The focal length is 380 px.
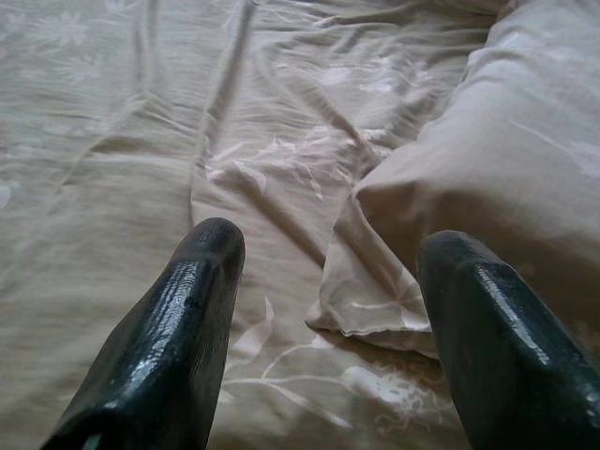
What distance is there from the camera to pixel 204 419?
7.0cm

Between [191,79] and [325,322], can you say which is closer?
[325,322]

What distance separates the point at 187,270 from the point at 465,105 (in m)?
0.359

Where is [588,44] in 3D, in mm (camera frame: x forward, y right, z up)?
(407, 312, 195)

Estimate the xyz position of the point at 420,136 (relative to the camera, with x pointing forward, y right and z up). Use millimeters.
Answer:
(361, 114, 84)

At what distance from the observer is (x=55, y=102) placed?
0.429 m

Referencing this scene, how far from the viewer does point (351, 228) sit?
32.4cm

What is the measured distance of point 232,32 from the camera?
0.566m

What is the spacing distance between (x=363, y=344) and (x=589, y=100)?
0.295 m

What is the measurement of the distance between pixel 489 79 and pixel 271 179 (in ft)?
0.794

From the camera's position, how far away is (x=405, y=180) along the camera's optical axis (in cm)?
29.0

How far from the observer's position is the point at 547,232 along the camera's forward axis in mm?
248

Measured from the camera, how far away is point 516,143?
0.967 ft

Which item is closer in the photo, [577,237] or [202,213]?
[577,237]

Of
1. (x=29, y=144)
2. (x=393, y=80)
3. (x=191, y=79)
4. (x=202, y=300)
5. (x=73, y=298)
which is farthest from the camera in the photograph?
(x=393, y=80)

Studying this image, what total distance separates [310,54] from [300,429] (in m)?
0.494

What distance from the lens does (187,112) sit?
0.436 m

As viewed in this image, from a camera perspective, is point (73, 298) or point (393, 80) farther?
point (393, 80)

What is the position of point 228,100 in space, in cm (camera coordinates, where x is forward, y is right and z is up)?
(46.1, -8.9, 15.1)

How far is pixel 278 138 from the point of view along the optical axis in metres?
0.421

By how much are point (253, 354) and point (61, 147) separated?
0.965ft

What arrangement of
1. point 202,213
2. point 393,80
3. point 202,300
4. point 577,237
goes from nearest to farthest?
point 202,300
point 577,237
point 202,213
point 393,80

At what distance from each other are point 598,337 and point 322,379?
18.2cm
